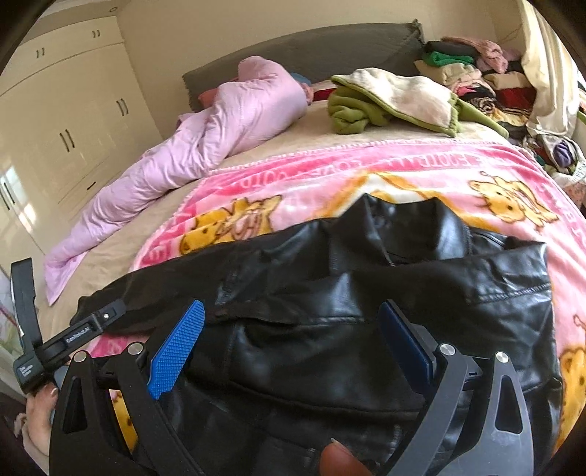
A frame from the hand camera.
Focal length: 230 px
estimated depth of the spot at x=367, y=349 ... 0.194 metres
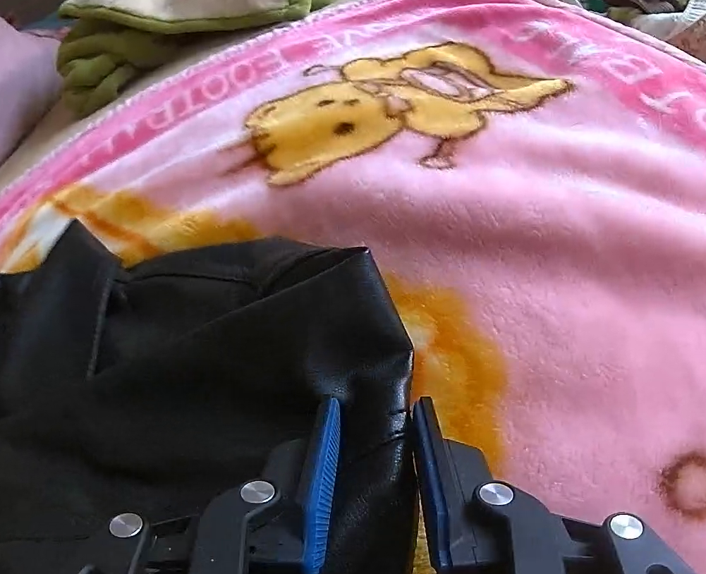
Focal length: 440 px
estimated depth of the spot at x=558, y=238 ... 0.152 metres
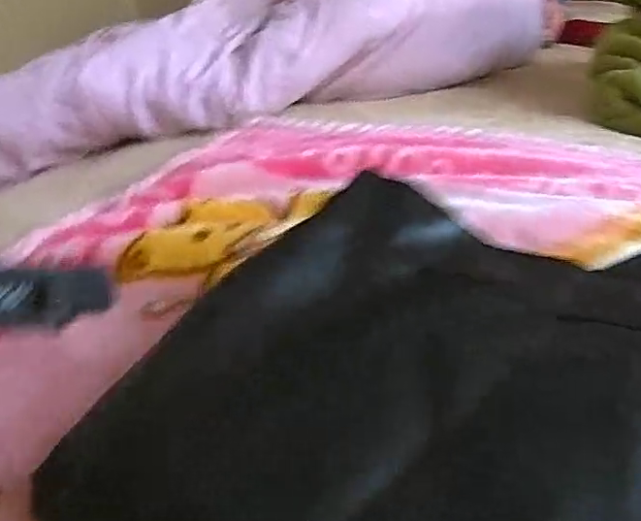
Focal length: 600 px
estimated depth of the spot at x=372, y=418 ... 0.202 metres
